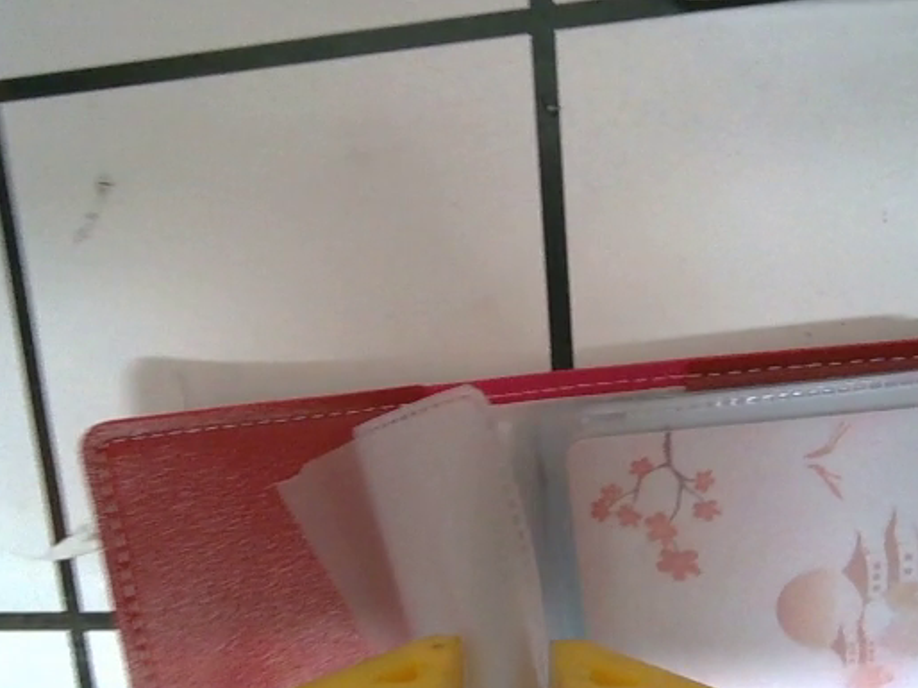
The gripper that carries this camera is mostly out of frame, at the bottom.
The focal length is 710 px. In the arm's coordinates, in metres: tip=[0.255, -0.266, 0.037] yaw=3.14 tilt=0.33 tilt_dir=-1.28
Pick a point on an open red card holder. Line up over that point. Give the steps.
Open red card holder: pixel (233, 520)
Going straight down, the gripper lands at: (511, 640)
Gap right in the picture ≈ -0.046 m
Gap up in the picture ≈ 0.014 m
Picture right, in the arm's axes = (cos(yaw), sin(yaw)) = (cos(3.14), sin(3.14)) = (-1.000, 0.002)
Picture up, in the arm's axes = (-sin(yaw), cos(yaw)) = (-0.002, -1.000)
Move = gap right × picture right + gap up × picture up = -0.046 × (-1.000, 0.002) + 0.014 × (-0.002, -1.000) = (0.046, -0.014) m
Target = tip + move = (0.255, -0.266) + (0.046, -0.014) = (0.301, -0.280) m
Distance to move = √(0.046² + (-0.014)²) = 0.048 m
Already lined up (within 0.02 m)? 0.048 ≥ 0.02, so no
